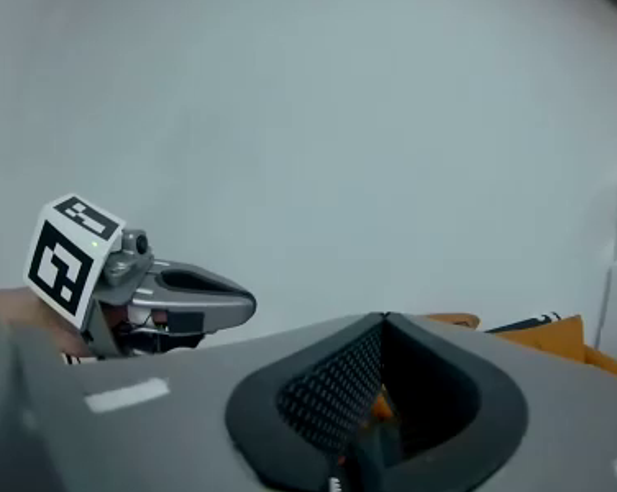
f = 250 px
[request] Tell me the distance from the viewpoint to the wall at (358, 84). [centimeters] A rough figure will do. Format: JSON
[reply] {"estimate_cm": 70}
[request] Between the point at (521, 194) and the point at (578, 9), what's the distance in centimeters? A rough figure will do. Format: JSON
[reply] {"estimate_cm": 137}
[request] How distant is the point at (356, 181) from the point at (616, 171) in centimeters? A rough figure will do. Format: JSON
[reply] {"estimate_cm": 144}
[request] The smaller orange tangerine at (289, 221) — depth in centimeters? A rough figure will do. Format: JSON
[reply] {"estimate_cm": null}
